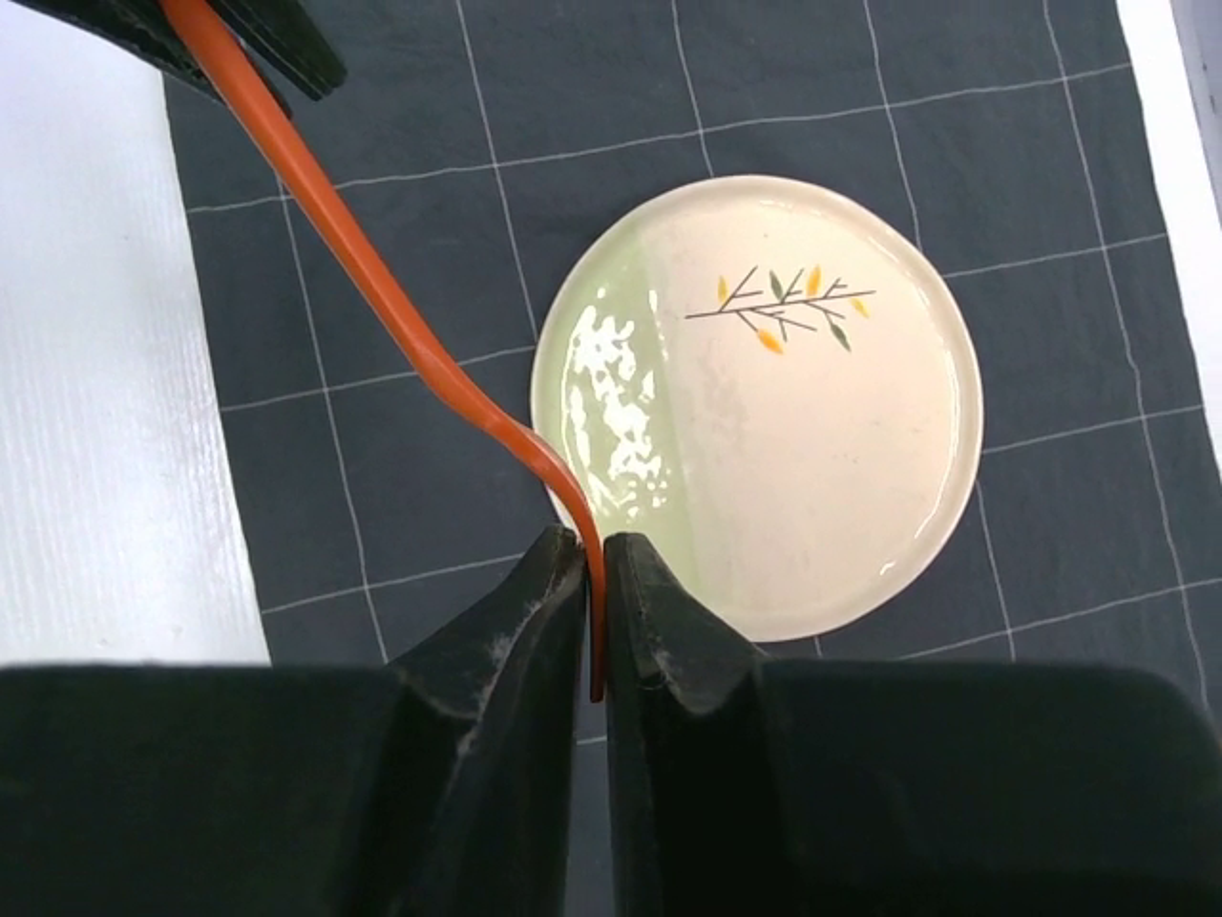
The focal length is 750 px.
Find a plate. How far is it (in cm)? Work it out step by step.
Position in the image: (757, 373)
Edge pixels: (579, 262), (953, 527)
Apparent span = √((953 - 579)² + (527 - 262)²) = 458 px
Real span ≈ 21.0 cm
Depth = focal length × real span / apparent span = 750 × 21.0 / 458 = 34.4 cm
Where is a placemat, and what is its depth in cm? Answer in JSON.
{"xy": [489, 134], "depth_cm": 34.0}
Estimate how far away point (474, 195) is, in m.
0.338
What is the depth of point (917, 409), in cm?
35.2
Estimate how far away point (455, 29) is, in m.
0.338
